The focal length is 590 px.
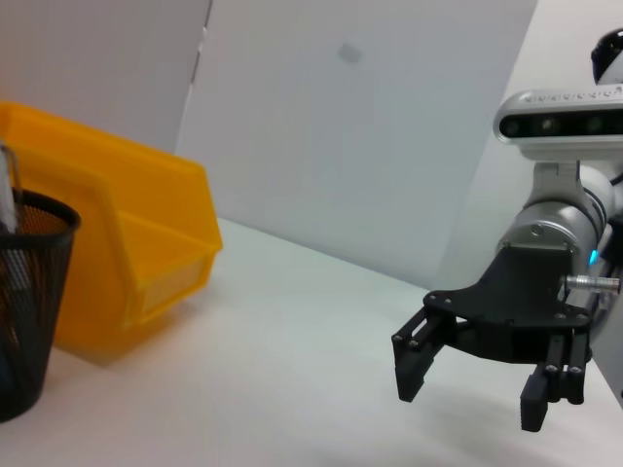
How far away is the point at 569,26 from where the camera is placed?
1788 mm

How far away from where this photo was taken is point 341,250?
81.7 centimetres

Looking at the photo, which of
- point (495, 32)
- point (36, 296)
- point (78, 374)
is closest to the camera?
point (36, 296)

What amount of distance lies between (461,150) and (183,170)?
42.1 centimetres

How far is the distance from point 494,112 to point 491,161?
1333mm

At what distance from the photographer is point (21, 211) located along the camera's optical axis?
0.339 meters

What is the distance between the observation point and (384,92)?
768 mm

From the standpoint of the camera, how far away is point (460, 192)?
77.2 centimetres

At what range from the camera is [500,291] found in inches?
14.07

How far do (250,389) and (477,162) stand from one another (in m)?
0.484

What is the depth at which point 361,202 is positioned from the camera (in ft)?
2.623

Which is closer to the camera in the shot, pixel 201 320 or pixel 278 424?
pixel 278 424

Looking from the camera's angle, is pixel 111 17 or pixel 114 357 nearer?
pixel 114 357

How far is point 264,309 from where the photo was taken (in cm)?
55.2

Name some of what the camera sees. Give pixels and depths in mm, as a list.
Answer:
- yellow bin (146, 243): 482 mm
- pen holder (29, 302): 292 mm

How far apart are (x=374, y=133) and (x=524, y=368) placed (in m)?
0.346

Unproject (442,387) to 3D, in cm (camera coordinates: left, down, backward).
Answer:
(-11.6, 12.8, -50.1)

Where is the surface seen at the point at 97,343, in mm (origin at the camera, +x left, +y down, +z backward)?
(128, 67, -368)
